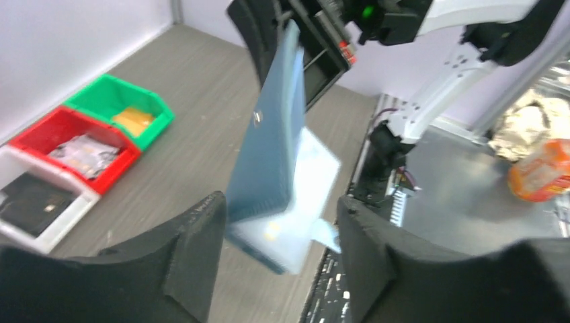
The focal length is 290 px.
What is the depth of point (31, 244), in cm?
45.4
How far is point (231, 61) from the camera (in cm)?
88.3
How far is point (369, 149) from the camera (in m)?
0.731
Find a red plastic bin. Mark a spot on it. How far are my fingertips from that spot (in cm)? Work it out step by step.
Where the fingertips would meet: at (280, 198), depth ≈ 14.9 cm
Red plastic bin: at (66, 124), depth ≈ 59.8 cm
Ahead = object depth − fingertip depth = 59.8 − 14.9 = 44.9 cm
Right of the fingertips ≈ -45.3 cm
Down from the fingertips ≈ -10.0 cm
Straight-line distance = √(ahead² + right² + down²) = √(44.9² + (-45.3)² + (-10.0)²) = 64.6 cm
